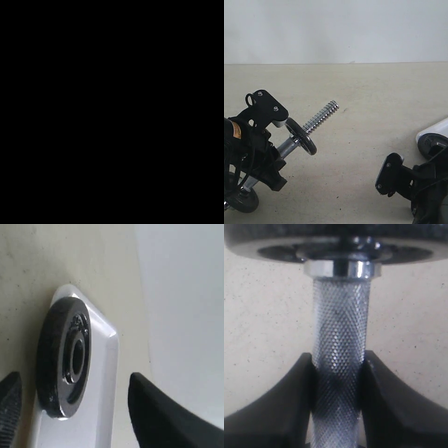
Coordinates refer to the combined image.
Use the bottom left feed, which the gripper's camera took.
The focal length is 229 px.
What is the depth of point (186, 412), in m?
0.081
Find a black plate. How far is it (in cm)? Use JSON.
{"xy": [54, 363], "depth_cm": 13.8}
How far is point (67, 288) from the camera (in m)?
0.191
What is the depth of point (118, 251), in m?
0.366
